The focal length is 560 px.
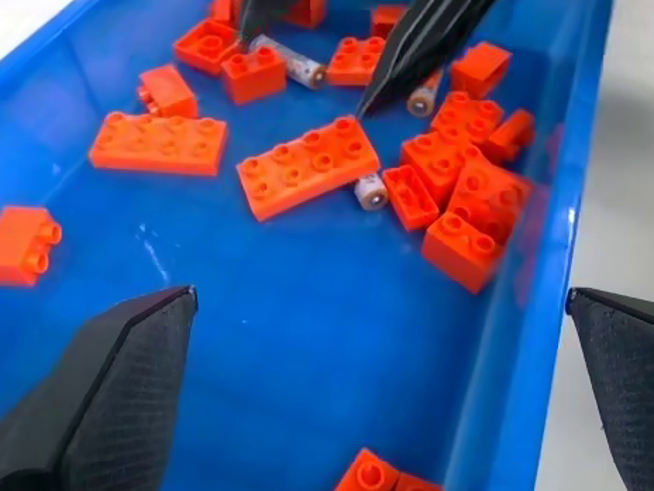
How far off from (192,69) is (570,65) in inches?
7.91

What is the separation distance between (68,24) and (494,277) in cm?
21.6

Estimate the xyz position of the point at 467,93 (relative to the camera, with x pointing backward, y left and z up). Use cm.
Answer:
(-29.9, -7.6, 8.1)

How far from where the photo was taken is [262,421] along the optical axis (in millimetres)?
196

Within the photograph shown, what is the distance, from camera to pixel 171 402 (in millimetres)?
88

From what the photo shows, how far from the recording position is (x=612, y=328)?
89 millimetres

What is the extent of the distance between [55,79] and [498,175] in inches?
7.89

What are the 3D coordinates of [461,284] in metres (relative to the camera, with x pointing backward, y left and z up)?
(-0.232, -0.056, -0.017)

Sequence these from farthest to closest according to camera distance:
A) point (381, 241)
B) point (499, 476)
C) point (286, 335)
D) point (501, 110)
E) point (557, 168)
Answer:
point (501, 110) > point (381, 241) > point (286, 335) > point (557, 168) > point (499, 476)

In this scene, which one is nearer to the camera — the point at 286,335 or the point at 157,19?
the point at 286,335

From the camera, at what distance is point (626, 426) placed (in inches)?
3.22

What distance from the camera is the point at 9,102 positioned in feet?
0.76

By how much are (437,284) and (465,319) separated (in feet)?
0.07

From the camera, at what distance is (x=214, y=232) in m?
0.25

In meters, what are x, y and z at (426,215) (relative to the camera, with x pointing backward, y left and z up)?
(-0.238, -0.043, 0.013)

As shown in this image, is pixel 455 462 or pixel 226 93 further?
pixel 226 93

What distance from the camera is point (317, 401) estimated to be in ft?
0.66

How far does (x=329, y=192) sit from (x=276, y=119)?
0.193 feet

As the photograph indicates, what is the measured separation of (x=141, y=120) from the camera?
27.7 cm

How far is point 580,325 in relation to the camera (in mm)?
101

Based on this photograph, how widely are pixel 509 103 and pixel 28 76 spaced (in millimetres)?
236

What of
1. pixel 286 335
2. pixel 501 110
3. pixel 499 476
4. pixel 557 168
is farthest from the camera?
pixel 501 110

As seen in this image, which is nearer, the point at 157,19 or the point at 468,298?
the point at 468,298
